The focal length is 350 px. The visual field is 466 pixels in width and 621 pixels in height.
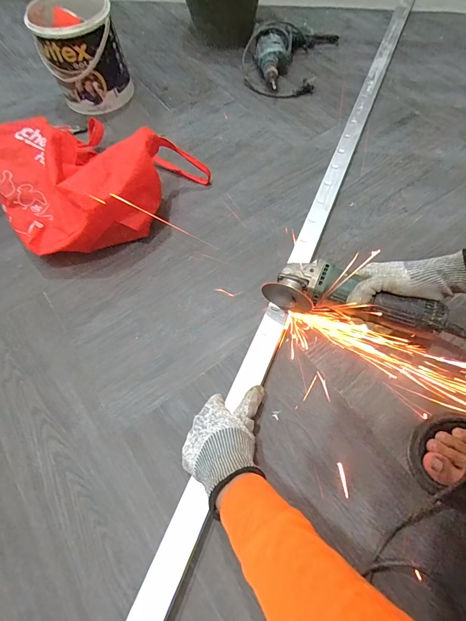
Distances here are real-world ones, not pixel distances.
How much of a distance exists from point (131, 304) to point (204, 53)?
0.820 meters

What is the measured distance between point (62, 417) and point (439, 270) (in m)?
0.593

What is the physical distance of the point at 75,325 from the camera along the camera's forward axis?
0.616 metres

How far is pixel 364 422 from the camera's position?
0.528m

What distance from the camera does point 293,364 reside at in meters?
0.571

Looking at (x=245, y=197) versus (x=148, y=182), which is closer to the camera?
(x=148, y=182)

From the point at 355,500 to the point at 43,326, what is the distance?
56.8 cm

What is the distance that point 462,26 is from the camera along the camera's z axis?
0.956m

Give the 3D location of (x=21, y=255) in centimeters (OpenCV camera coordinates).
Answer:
(-41.3, -11.0, 68.4)

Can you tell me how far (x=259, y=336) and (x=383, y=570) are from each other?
0.346 m

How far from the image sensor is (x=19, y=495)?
0.512 meters

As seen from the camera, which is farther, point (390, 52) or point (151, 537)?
point (390, 52)

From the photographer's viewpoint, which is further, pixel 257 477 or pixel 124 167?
pixel 124 167

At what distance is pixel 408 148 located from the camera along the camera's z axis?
30.37 inches

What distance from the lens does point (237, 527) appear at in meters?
0.319

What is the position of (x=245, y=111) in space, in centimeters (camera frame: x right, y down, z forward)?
(3.1, -50.5, 85.5)

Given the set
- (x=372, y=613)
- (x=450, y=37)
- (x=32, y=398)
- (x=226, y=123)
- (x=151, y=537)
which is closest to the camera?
(x=372, y=613)

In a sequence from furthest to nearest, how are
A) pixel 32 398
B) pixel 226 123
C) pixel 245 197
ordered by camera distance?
pixel 226 123
pixel 245 197
pixel 32 398

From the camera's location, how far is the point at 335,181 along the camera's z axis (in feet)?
2.338

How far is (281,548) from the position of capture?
282 millimetres

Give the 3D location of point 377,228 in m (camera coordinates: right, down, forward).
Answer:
(0.289, -0.165, 0.685)

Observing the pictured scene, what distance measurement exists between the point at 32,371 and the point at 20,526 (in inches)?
8.56

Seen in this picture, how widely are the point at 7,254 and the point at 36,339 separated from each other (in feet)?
0.691
